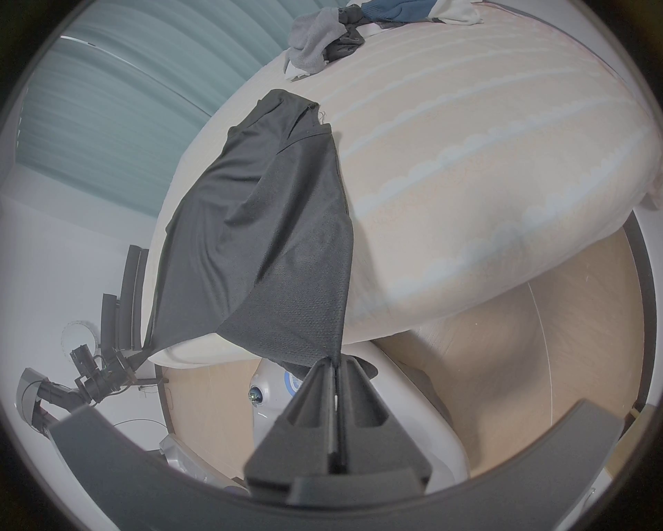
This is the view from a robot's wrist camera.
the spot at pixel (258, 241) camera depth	8 in.
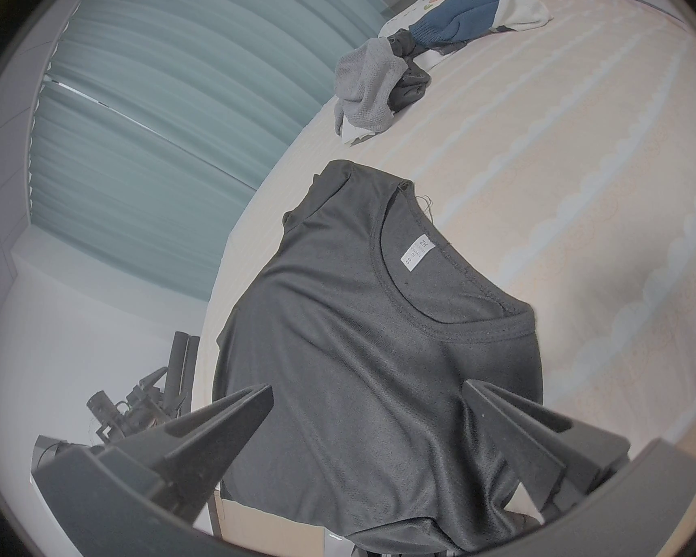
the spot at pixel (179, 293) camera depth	84 in.
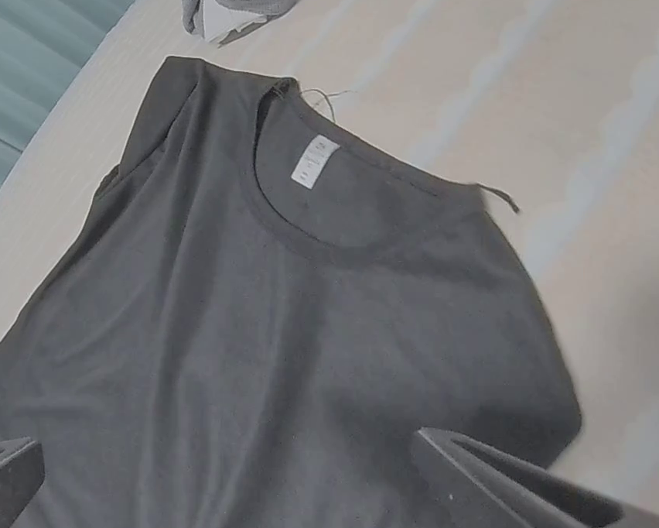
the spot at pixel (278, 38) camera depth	13 in.
